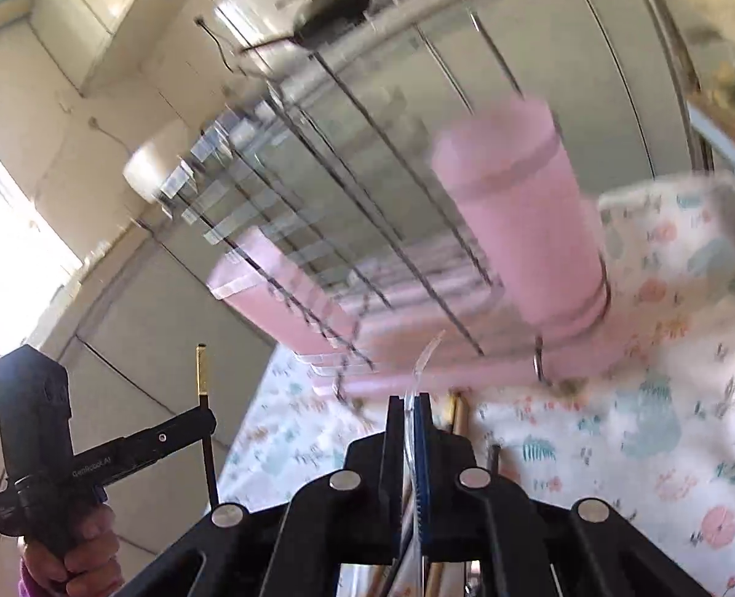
What's the additional depth of the point at x=296, y=35 compared with the point at x=467, y=529? Use a full sentence.
The point at x=296, y=35 is more remote from the camera than the point at x=467, y=529 by 0.900 m.
Estimate the distance between the camera and the point at x=703, y=522. Use a full sentence.
Seen from the camera, the point at x=703, y=522 lies at a depth of 0.102 m.
Please report the distance between the lens and the point at x=168, y=442. Use a full sentence.
The depth at the point at x=168, y=442 is 0.211 m.
